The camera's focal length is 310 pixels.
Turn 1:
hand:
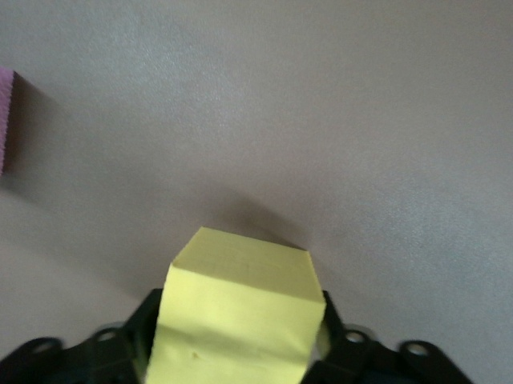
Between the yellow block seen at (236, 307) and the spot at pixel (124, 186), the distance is 10.0 centimeters.
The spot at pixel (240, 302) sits 11.9 centimeters from the camera.
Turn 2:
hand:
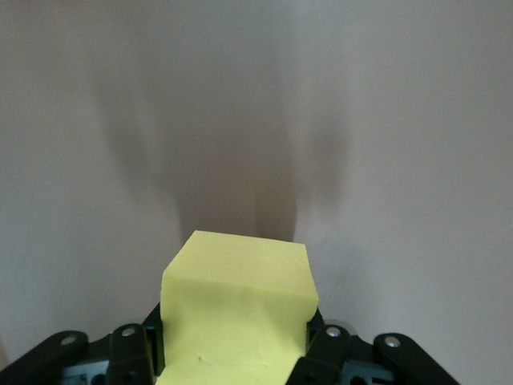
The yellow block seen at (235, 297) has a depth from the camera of 11.8 centimeters.
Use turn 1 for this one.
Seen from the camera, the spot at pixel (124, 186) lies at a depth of 17.5 centimeters.
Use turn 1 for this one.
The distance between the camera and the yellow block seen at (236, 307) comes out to 11.9 centimeters.
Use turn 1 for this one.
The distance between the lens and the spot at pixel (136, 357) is 11.3 centimeters.
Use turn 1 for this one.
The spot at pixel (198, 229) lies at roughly 17.7 centimeters from the camera.
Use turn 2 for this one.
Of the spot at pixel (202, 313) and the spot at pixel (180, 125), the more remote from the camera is the spot at pixel (180, 125).
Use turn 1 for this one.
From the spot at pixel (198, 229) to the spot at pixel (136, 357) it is 7.7 centimeters.
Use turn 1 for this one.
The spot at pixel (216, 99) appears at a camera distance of 16.6 centimeters.
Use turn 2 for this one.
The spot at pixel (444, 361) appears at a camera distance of 21.1 centimeters.
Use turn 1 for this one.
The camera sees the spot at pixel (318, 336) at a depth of 13.6 centimeters.
